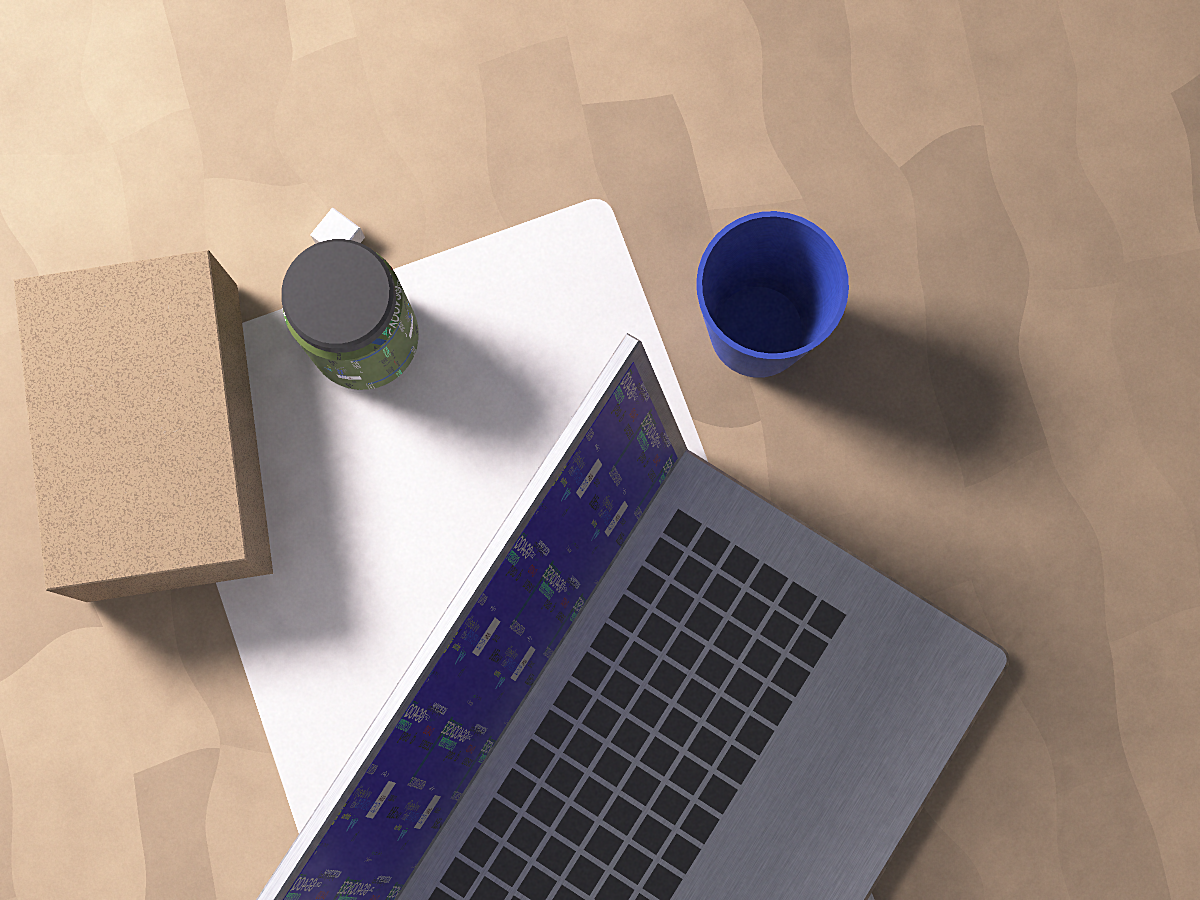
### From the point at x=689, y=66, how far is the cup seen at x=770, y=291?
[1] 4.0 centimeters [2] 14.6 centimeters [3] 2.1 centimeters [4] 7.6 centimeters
[2] 14.6 centimeters

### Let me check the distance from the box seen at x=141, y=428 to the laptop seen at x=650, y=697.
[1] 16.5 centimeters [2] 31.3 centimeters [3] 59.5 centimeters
[2] 31.3 centimeters

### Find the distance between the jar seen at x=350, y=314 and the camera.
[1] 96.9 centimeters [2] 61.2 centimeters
[1] 96.9 centimeters

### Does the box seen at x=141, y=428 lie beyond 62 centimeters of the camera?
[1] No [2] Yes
[2] Yes

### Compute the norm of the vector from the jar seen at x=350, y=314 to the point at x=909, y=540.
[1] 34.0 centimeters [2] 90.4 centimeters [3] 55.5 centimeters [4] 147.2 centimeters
[1] 34.0 centimeters

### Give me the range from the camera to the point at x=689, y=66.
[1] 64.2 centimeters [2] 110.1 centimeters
[2] 110.1 centimeters

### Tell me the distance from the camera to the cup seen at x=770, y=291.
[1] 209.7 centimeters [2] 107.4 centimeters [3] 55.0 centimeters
[2] 107.4 centimeters

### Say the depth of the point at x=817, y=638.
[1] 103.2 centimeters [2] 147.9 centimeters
[1] 103.2 centimeters

